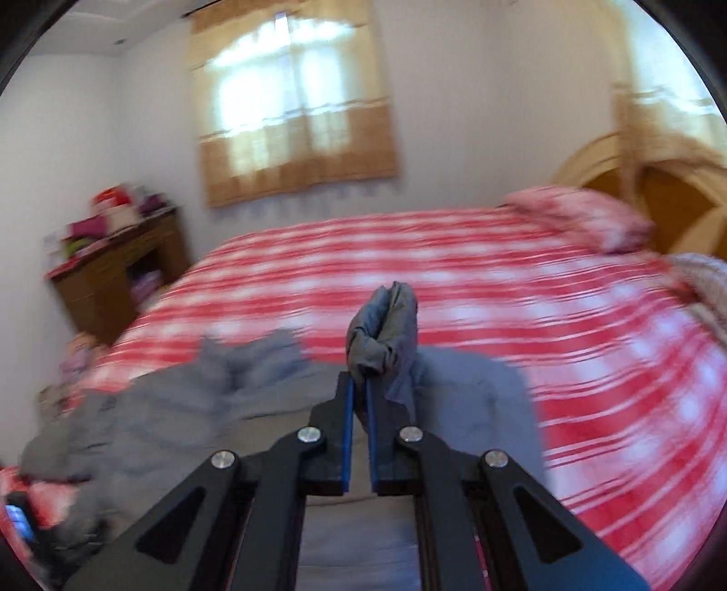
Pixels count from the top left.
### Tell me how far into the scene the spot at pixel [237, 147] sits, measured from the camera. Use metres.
It's 1.624 m away.

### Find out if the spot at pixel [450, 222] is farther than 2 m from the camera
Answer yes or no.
no

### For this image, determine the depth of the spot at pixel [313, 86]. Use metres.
Maybe 1.418 m.

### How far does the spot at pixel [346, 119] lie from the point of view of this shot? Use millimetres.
About 1553 mm from the camera.

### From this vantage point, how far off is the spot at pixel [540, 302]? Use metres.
About 0.478 m from the camera.

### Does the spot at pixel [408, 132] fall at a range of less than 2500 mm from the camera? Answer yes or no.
yes

